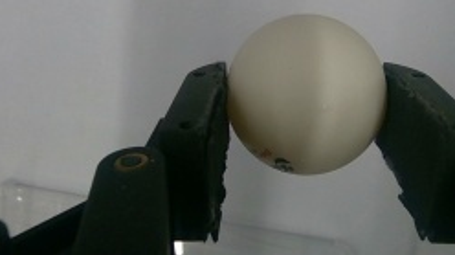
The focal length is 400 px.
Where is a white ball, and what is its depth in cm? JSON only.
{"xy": [305, 94], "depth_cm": 7.7}
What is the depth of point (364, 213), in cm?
24.5
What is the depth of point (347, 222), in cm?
24.7
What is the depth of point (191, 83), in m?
0.09
